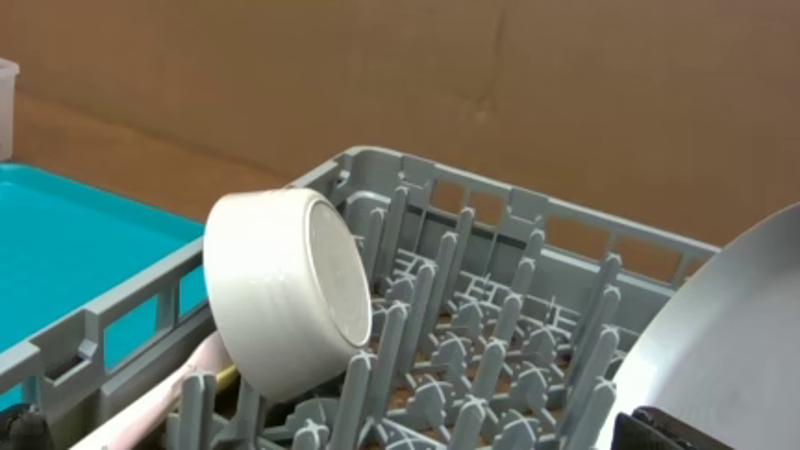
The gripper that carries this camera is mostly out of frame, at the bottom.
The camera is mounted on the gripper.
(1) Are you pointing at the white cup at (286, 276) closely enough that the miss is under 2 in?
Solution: No
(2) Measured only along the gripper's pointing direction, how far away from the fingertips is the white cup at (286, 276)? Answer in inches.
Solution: 7
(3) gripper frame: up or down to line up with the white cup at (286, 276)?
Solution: down
